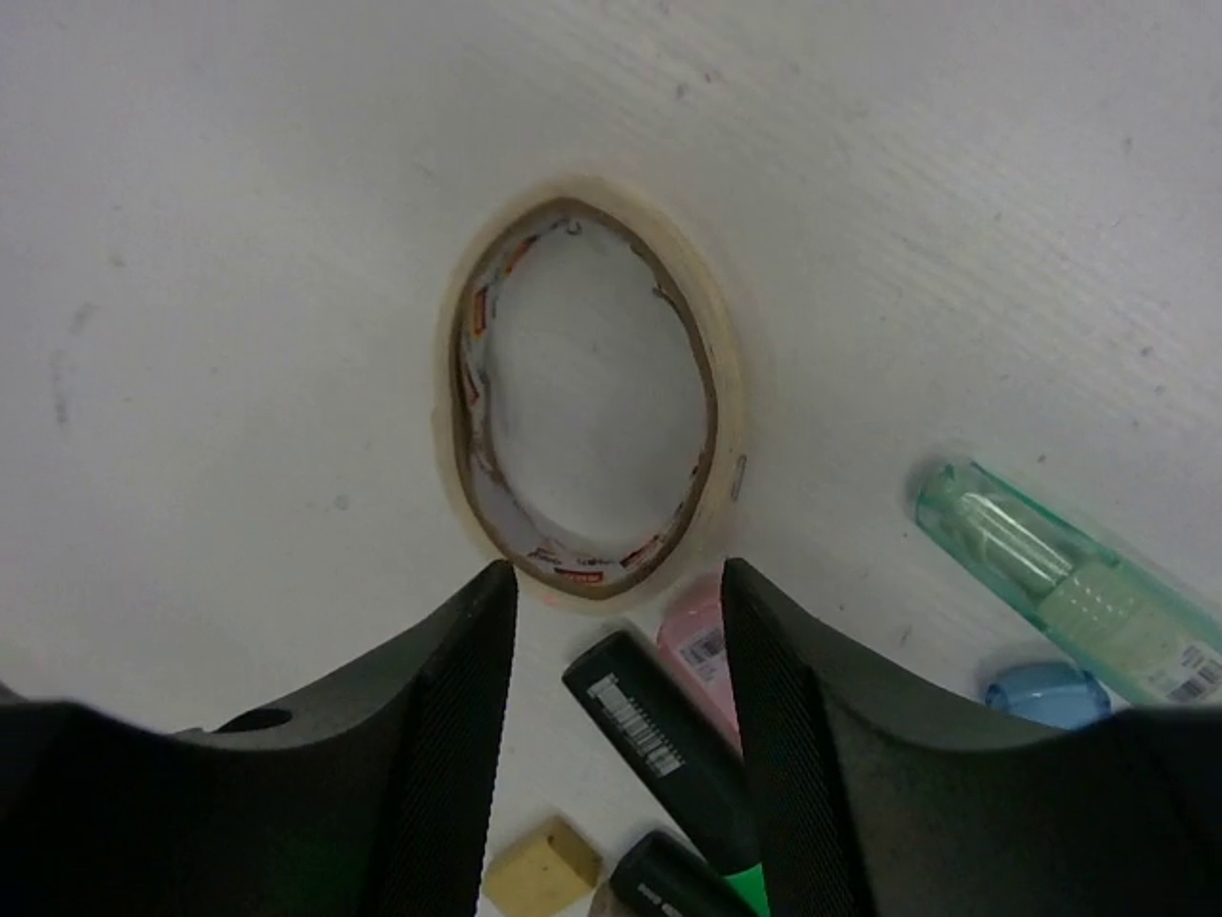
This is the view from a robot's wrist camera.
**Question:** Measure the width of the beige tape roll at (x=566, y=574) from the image. (Unit: mm) Digits only.
**Answer:** 74

**Question:** From the image, estimate how long the beige tape roll at (x=566, y=574) really is. (Unit: mm) Digits only.
**Answer:** 106

**Question:** Please give distance of the tan eraser at (x=548, y=870) from the beige tape roll at (x=566, y=574). (Unit: mm) Digits only.
**Answer:** 99

